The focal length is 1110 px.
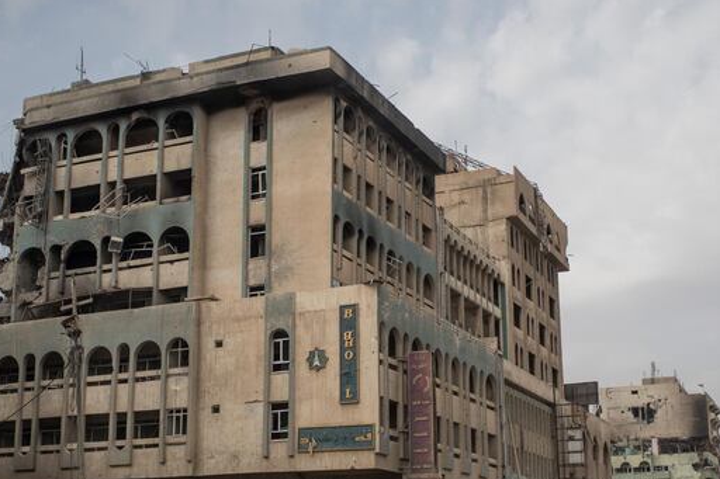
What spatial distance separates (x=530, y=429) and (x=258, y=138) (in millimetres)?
27570

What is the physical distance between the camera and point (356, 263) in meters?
59.2

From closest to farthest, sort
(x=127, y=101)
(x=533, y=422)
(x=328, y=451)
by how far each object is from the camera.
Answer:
(x=328, y=451) → (x=127, y=101) → (x=533, y=422)

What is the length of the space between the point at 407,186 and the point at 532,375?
63.8 ft

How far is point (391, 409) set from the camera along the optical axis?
53192 millimetres

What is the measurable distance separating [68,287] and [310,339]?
16945mm

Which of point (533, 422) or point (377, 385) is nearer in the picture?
point (377, 385)

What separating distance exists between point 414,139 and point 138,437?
79.9 feet

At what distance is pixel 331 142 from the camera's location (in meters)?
58.0

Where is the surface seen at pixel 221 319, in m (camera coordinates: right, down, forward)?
(-6.63, 3.84, 53.48)

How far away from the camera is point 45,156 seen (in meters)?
64.2

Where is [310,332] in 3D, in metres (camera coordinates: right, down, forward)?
(-2.30, 4.28, 51.40)

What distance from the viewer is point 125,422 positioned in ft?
179

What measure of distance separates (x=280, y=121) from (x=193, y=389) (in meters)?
15.5

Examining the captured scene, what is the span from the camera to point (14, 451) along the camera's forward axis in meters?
55.8

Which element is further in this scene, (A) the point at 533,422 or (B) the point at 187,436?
(A) the point at 533,422

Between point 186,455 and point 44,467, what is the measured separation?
323 inches

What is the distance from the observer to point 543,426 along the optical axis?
76392 millimetres

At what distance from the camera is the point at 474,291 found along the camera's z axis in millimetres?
75796

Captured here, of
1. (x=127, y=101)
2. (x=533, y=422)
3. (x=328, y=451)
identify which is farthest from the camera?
(x=533, y=422)

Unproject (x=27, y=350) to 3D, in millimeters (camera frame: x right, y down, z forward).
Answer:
(-16988, 5685, 57298)

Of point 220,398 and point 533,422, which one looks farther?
point 533,422

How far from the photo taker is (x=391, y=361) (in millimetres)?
52401
